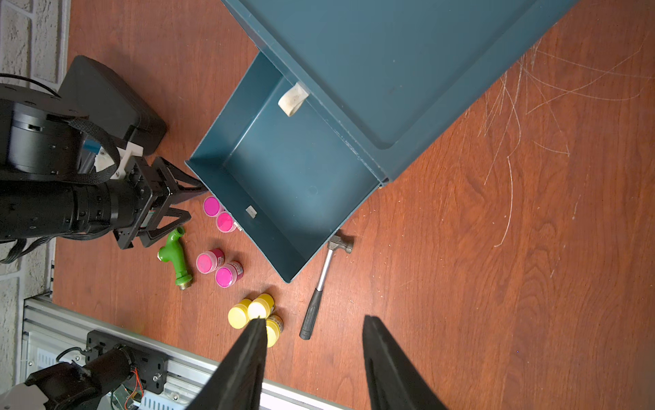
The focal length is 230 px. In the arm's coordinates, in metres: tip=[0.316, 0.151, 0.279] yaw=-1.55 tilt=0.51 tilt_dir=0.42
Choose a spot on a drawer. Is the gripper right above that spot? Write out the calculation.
Drawer: at (284, 169)
Going straight down, the gripper lands at: (353, 237)
Error right in the image ≈ -0.100 m
Error up in the image ≈ 0.094 m
Image right, in the arm's axes = (cos(yaw), sin(yaw)) = (cos(-1.55), sin(-1.55)) = (0.021, -1.000)
Image up, in the arm's axes = (-sin(yaw), cos(yaw)) = (1.000, 0.021)
Move = error right × image right + error up × image up = -0.100 × (0.021, -1.000) + 0.094 × (1.000, 0.021) = (0.092, 0.102) m
Target = tip + move = (0.316, 0.151) + (0.092, 0.102) = (0.408, 0.253) m
Length of the move = √(0.092² + 0.102²) = 0.137 m
Lined up (within 0.02 m)? 0.137 ≥ 0.02, so no
